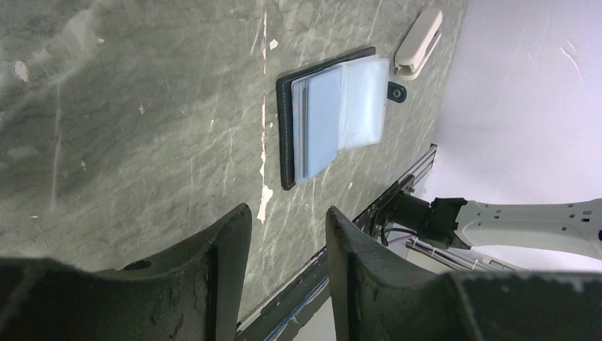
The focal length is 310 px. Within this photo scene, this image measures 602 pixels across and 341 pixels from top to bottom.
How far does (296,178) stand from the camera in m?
0.286

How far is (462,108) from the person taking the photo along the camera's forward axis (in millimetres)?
738

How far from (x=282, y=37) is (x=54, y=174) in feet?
0.545

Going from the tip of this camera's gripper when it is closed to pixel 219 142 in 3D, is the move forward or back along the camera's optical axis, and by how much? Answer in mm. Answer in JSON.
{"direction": "forward", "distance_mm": 60}

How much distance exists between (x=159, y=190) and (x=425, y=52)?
0.381m

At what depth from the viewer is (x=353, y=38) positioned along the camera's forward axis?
11.99 inches

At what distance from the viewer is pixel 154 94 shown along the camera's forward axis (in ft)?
0.532

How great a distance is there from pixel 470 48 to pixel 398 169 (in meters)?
0.349

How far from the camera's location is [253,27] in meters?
0.200

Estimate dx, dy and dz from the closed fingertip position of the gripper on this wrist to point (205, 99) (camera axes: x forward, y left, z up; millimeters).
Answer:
(39, 52, 62)

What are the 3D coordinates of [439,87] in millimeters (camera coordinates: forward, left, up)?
(646, -296, 181)

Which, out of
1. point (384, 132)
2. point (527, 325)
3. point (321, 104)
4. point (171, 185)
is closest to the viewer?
point (527, 325)

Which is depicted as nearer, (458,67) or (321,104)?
(321,104)

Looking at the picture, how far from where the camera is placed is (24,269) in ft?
0.110

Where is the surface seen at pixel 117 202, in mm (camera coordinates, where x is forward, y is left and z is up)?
(165, 99, -16)

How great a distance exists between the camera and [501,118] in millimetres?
697

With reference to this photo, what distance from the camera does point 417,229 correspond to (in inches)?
22.40

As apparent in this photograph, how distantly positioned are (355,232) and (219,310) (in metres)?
0.049

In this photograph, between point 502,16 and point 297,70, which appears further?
point 502,16

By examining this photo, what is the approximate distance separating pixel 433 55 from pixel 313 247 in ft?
1.322

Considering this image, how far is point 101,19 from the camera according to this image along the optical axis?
0.132 m

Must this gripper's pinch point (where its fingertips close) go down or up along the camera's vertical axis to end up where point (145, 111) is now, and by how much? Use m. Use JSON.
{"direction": "up", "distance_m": 0.049}

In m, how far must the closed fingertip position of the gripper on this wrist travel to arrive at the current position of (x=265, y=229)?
0.145

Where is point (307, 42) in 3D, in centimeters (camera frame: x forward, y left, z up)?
(24.9, -0.6, 10.5)

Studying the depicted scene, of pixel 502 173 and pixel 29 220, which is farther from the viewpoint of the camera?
pixel 502 173

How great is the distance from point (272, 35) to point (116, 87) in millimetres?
113

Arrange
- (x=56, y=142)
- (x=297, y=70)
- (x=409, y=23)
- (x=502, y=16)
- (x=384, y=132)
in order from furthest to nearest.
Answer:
(x=502, y=16) > (x=384, y=132) > (x=409, y=23) > (x=297, y=70) > (x=56, y=142)
